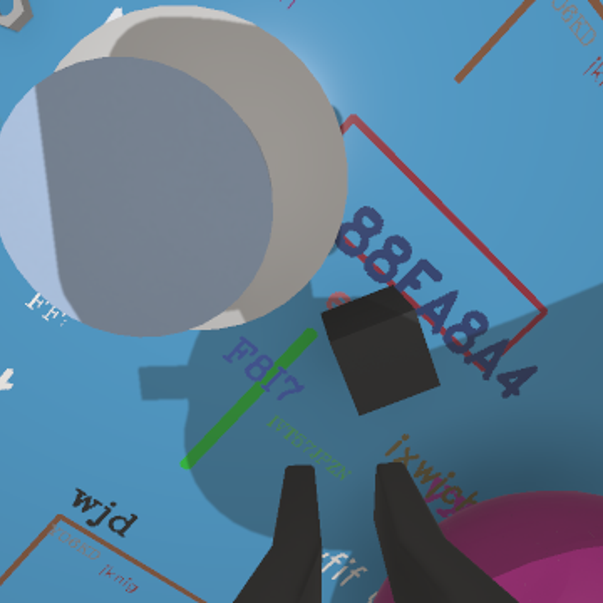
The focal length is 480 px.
Of the nut at (10, 19) and the block at (381, 349), the manipulator's fingertips sit nearer to the block.
In the end effector's own frame, reaching the bottle at (171, 175) takes a move of 2.2 centimeters left, 5.7 centimeters up and 1.8 centimeters back.
The fingertips would come level with the point at (151, 546) after a forward move of 11.5 centimeters.
The end effector points straight at the point at (151, 546) after shifting 7.5 centimeters left and 12.2 centimeters down.
